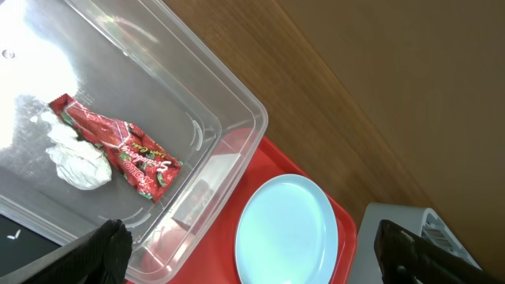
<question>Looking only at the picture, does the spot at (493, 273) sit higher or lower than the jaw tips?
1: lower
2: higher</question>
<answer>1</answer>
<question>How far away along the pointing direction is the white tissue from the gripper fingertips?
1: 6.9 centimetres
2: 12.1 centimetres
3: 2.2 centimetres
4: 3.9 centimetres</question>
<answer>2</answer>
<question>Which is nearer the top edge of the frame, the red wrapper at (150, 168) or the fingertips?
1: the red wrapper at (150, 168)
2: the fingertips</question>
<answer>1</answer>
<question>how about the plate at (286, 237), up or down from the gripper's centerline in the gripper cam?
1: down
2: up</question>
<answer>1</answer>
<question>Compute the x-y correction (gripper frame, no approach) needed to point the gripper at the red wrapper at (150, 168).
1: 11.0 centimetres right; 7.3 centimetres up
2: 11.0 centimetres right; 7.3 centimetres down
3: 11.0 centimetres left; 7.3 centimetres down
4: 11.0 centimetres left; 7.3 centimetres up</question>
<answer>3</answer>
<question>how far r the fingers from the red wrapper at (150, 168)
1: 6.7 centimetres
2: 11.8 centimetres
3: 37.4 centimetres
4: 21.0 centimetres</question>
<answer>4</answer>
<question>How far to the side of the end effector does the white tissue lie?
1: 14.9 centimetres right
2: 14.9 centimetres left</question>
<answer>2</answer>
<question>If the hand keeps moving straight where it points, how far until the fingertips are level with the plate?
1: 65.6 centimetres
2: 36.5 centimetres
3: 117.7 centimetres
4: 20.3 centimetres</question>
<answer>4</answer>
